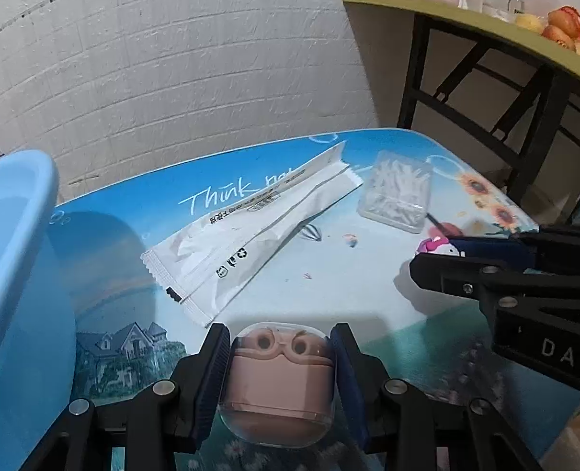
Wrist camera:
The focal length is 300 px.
The camera sees pixel (281, 35) at a depth of 57 cm.
Between pixel (252, 246) and pixel (380, 18), the one lying at greater depth is pixel (380, 18).
The camera is separated from pixel (345, 321) by 16 cm.
